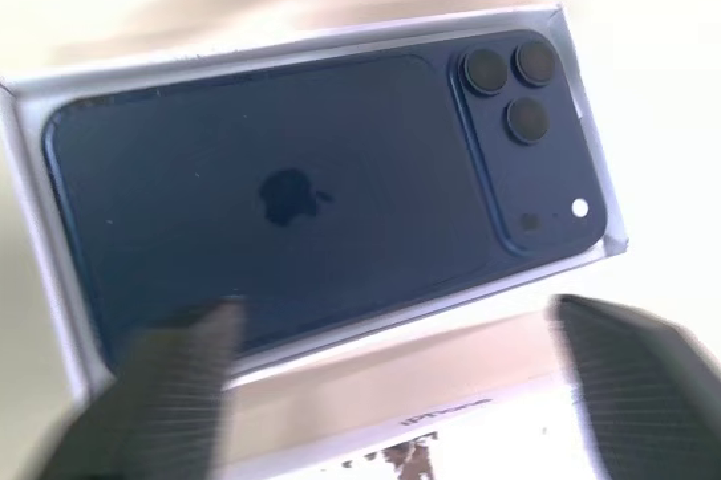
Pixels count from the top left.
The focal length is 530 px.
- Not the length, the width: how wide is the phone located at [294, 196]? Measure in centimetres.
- 7.8 cm
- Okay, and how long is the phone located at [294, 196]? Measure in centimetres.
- 16.4 cm
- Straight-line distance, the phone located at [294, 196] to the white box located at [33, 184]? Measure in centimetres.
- 6.8 cm
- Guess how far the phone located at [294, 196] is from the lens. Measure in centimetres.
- 15.0 cm
